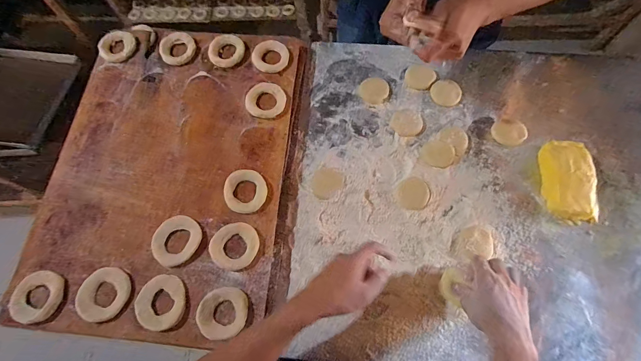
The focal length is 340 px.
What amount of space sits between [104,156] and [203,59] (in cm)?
27.5

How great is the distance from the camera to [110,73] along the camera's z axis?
70.1cm

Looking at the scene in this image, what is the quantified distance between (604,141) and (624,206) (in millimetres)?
129

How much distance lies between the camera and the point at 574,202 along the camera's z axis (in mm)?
577

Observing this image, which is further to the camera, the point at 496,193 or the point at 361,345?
the point at 496,193

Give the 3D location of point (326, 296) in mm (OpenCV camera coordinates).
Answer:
(8, 152, 442)

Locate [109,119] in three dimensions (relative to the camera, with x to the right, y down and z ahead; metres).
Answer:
(-0.417, -0.121, 0.664)

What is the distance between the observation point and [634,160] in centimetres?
61.7

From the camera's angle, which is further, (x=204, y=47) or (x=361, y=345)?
(x=204, y=47)

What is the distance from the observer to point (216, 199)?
599mm

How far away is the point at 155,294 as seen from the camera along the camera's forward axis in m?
0.54

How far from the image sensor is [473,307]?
467 mm

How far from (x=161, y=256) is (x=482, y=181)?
0.59 m

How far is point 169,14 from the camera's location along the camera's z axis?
1.74 metres

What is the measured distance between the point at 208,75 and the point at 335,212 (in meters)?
0.39

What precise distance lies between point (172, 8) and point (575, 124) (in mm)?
1830

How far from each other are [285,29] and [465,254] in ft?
5.25

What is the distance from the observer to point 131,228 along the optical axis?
0.59 metres

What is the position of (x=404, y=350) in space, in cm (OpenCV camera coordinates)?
(13.1, 26.6, 52.6)

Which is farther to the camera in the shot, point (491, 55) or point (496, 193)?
point (491, 55)

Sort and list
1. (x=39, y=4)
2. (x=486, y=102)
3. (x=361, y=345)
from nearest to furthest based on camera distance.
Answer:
(x=361, y=345), (x=486, y=102), (x=39, y=4)

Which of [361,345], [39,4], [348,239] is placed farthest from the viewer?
[39,4]

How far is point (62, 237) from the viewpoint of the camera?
58.5cm
